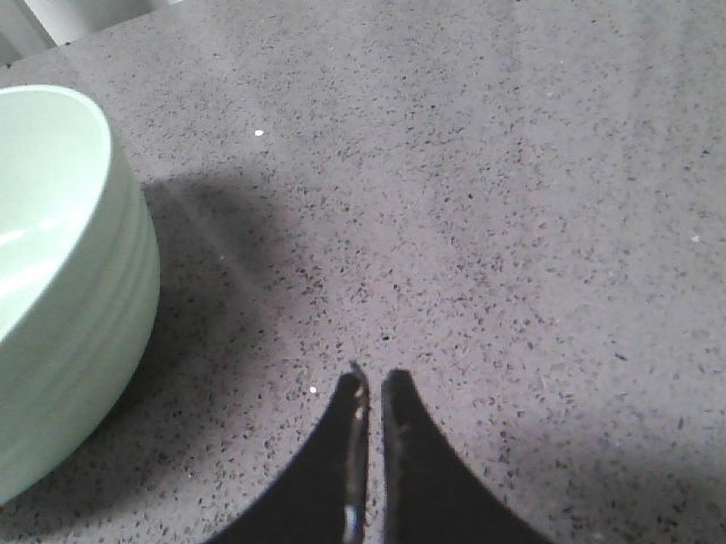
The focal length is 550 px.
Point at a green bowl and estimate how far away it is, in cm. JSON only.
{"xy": [79, 252], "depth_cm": 17.2}
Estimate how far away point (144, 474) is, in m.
0.22
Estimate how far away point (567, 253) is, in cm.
23.6
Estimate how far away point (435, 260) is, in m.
0.25
